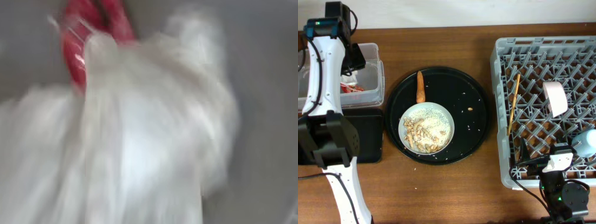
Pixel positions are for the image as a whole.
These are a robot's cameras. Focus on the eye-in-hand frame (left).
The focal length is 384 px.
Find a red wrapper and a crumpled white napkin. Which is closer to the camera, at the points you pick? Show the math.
Red wrapper: at (92, 10), depth ≈ 21.6 cm
Crumpled white napkin: at (125, 163), depth ≈ 18.8 cm
Compare the depths: 18.8 < 21.6
Closer: crumpled white napkin
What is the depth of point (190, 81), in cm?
20.3
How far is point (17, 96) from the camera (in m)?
0.233
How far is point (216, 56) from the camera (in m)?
0.218
